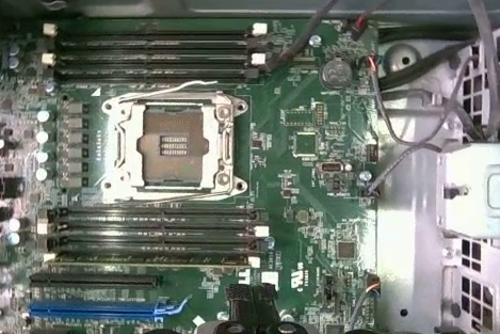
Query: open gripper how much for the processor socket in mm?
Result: 91
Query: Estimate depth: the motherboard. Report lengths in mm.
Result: 298
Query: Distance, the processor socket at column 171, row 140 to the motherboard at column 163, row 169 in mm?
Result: 21
